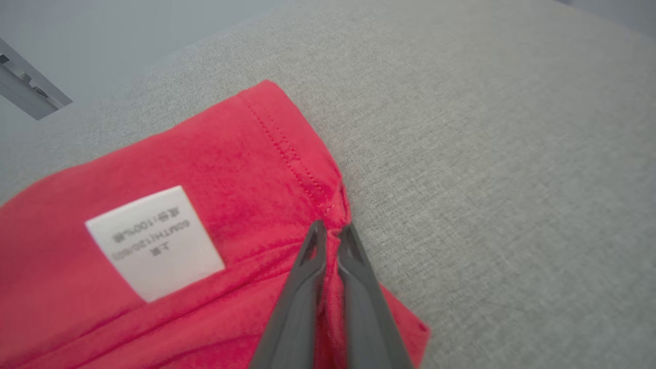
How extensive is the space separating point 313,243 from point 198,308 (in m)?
0.046

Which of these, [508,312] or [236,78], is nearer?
[508,312]

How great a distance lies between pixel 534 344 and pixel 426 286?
33 mm

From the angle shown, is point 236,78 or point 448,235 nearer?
point 448,235

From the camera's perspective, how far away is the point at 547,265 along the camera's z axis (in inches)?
3.12

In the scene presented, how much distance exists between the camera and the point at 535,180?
9.4 centimetres

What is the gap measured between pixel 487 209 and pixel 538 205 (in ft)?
0.060

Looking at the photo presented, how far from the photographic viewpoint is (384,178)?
0.342 ft

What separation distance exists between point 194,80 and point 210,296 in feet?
0.523

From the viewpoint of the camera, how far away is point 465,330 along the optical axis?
2.93 inches

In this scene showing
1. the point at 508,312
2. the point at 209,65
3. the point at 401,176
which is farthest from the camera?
the point at 209,65

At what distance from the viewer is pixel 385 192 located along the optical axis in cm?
10.1

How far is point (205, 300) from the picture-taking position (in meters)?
0.087

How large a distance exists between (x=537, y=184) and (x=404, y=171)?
1.94 inches

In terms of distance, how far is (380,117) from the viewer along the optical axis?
123 mm

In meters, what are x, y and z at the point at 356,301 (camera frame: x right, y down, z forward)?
(0.008, 0.025, 0.066)

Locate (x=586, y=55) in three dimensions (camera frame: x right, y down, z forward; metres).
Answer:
(0.137, -0.079, 0.125)

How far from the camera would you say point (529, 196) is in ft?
0.301

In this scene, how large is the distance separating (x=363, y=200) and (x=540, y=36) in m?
0.149

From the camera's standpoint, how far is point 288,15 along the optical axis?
0.210 meters

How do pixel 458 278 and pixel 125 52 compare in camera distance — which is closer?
pixel 458 278

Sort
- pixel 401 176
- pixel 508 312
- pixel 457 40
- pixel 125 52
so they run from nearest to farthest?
1. pixel 508 312
2. pixel 401 176
3. pixel 457 40
4. pixel 125 52

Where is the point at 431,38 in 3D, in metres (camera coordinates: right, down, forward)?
(0.064, -0.102, 0.152)
